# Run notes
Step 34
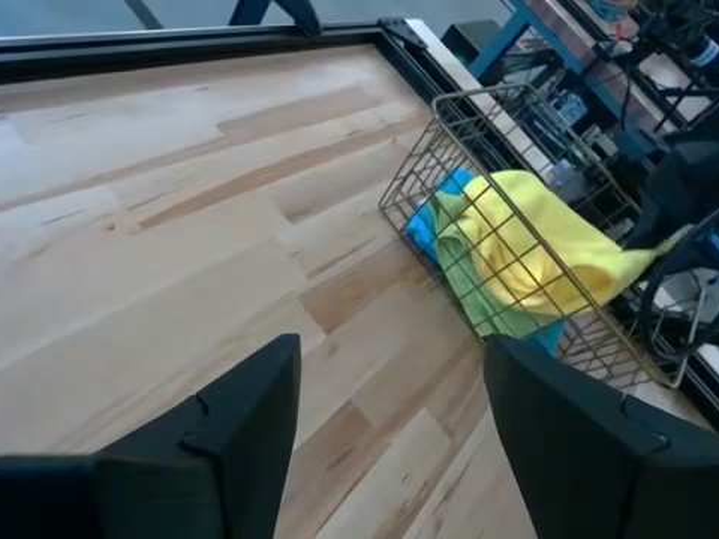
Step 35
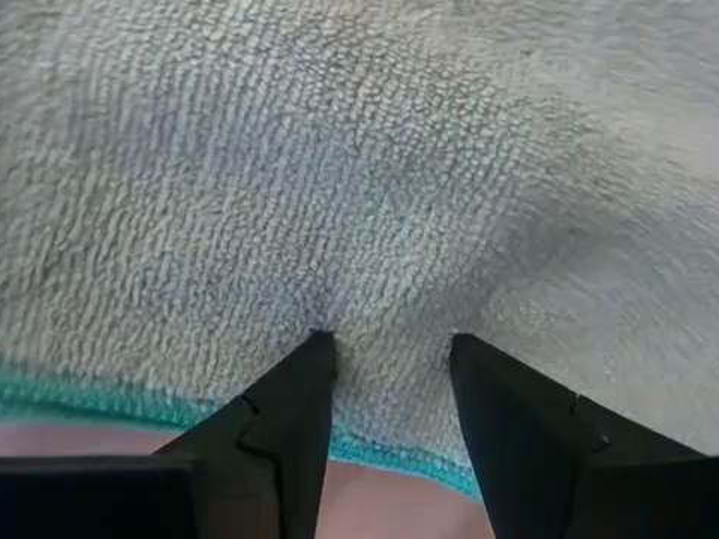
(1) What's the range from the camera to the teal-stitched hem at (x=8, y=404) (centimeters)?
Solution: 9.7 centimeters
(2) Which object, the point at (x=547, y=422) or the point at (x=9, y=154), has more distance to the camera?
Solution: The point at (x=9, y=154)
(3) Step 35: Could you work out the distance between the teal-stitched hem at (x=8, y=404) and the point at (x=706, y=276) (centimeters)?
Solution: 15.7 centimeters
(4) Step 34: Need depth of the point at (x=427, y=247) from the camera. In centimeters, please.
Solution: 46.1 centimeters
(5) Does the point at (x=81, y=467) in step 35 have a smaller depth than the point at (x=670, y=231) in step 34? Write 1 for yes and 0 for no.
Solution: 1
